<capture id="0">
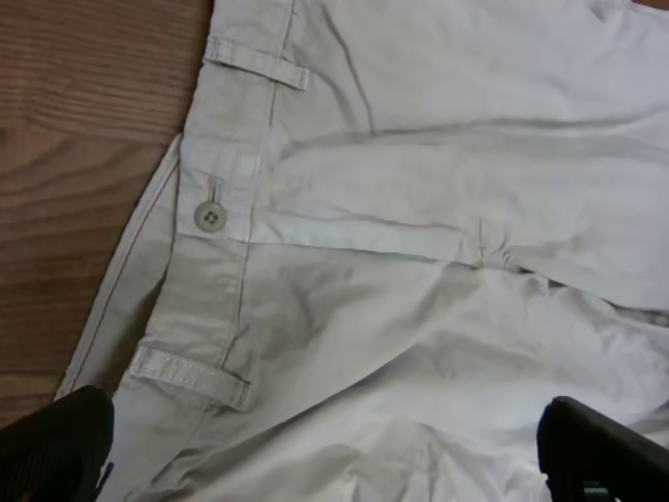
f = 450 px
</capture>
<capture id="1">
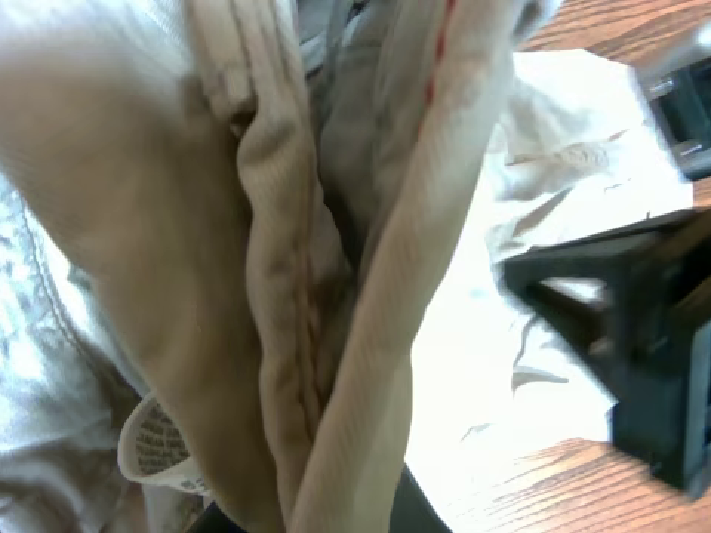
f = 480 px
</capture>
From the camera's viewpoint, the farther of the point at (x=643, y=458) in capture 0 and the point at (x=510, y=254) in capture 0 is the point at (x=510, y=254) in capture 0.
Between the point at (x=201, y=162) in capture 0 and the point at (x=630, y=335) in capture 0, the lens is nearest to the point at (x=201, y=162) in capture 0.
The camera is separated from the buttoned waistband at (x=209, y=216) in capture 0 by 0.25 metres.
